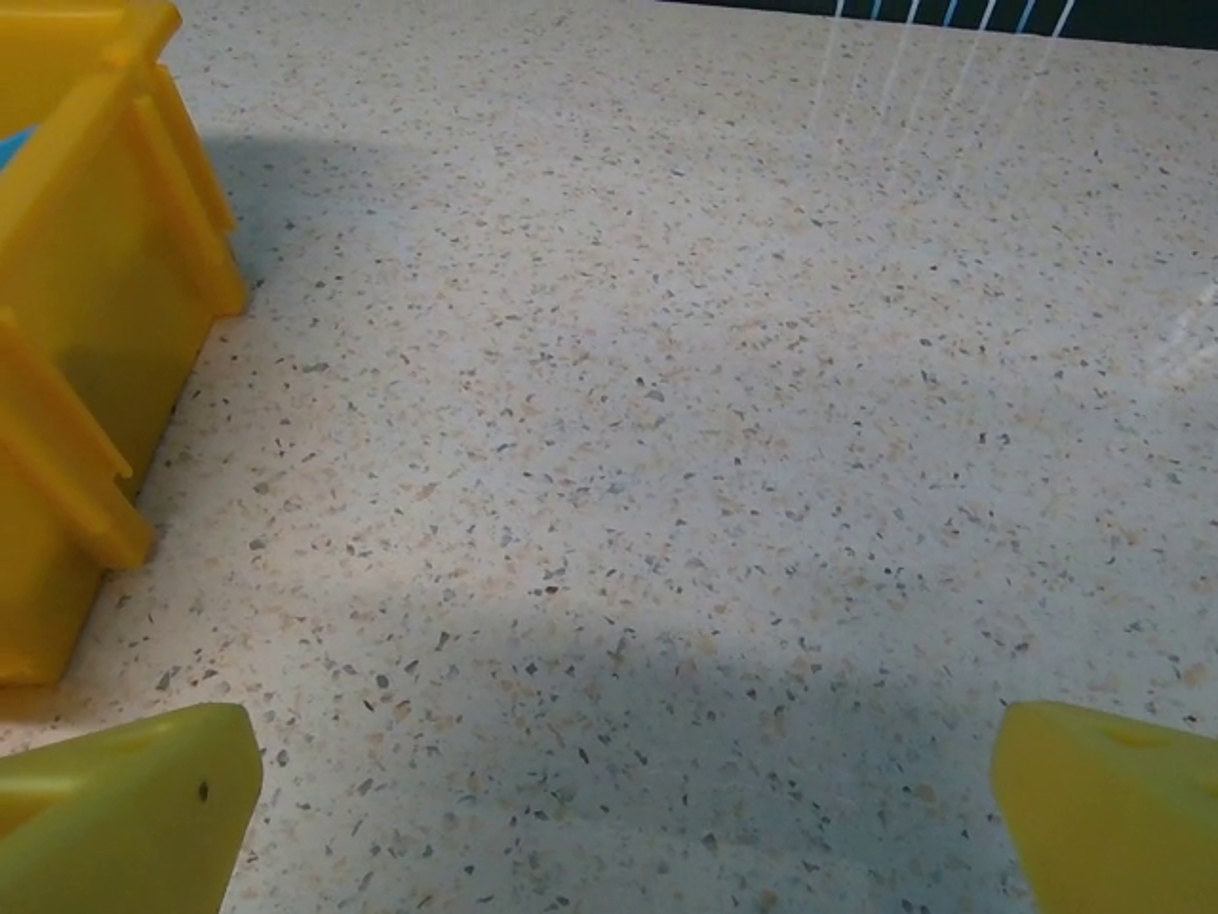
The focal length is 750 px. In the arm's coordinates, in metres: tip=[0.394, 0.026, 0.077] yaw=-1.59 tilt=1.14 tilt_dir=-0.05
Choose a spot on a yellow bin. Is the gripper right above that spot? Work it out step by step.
Yellow bin: at (120, 275)
Going straight down, the gripper lands at: (606, 857)
Offset right in the image ≈ -0.117 m
Offset up in the image ≈ 0.114 m
Image right, in the arm's axes = (cos(yaw), sin(yaw)) = (cos(-1.59), sin(-1.59)) = (-0.019, -1.000)
Image up, in the arm's axes = (-sin(yaw), cos(yaw)) = (1.000, -0.019)
Move = offset right · image right + offset up · image up = -0.117 · (-0.019, -1.000) + 0.114 · (1.000, -0.019) = (0.116, 0.115) m
Goal = tip + move = (0.394, 0.026) + (0.116, 0.115) = (0.510, 0.141) m
Length of the move = √(0.116² + 0.115²) = 0.163 m
Lined up (within 0.02 m)? 0.163 ≥ 0.02, so no
